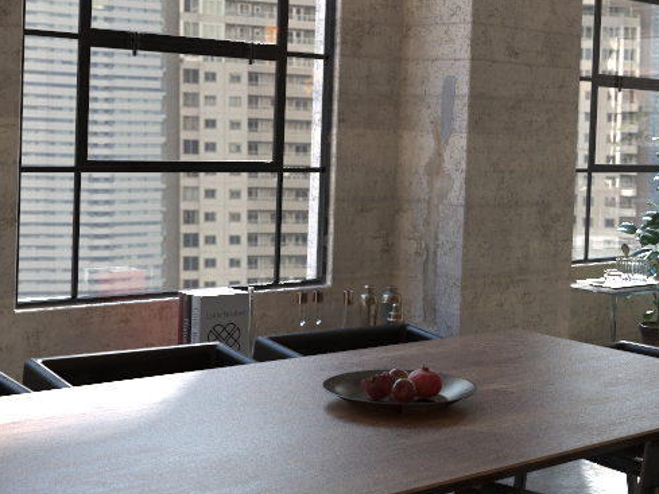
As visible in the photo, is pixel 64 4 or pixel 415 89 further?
pixel 415 89

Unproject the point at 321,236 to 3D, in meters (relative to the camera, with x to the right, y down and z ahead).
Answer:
(-0.04, -0.06, 6.71)

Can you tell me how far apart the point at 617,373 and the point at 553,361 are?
25 cm

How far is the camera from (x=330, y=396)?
3458 millimetres

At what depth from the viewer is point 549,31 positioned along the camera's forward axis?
6748 mm

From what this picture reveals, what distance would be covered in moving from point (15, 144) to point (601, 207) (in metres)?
4.22

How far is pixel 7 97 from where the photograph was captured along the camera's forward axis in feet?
18.0

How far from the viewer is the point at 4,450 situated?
9.47 feet

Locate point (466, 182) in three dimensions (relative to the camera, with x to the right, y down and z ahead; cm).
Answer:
(75, -35, 647)

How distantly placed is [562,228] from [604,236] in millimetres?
1352

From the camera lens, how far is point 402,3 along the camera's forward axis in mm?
6802

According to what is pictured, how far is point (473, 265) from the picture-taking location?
656 cm

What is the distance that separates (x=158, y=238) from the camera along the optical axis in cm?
610

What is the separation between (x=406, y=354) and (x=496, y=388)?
1.82ft

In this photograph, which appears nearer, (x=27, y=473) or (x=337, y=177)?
(x=27, y=473)

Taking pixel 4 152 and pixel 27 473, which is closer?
pixel 27 473

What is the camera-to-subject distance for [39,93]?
5649mm

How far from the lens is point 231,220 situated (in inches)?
250

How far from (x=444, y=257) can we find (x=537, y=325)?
2.50 feet

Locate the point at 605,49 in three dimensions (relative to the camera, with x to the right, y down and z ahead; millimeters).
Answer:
(1901, -1365, 8041)

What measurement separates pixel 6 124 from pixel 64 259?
71cm

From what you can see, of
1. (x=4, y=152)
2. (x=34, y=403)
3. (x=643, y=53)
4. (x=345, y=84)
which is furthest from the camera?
(x=643, y=53)

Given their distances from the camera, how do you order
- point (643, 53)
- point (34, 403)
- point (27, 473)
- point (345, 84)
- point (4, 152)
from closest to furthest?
1. point (27, 473)
2. point (34, 403)
3. point (4, 152)
4. point (345, 84)
5. point (643, 53)
